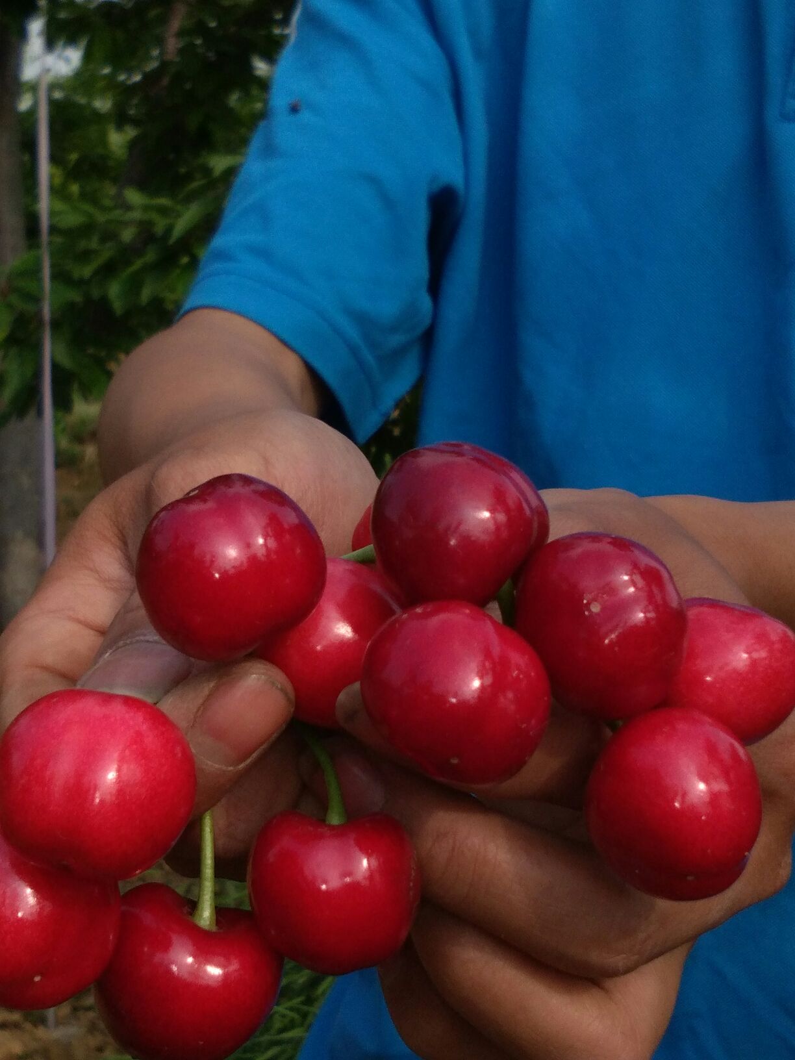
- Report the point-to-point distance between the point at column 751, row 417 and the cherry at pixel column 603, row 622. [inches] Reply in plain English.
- Estimated: 4.9 in.
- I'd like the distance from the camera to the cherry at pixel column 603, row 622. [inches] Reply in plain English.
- 8.7 in or so.
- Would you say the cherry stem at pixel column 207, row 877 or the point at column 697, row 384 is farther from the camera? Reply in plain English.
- The point at column 697, row 384 is further away.
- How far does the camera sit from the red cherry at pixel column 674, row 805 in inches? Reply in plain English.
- That's 8.7 in.
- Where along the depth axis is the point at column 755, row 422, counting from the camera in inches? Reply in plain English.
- Its depth is about 13.1 in.
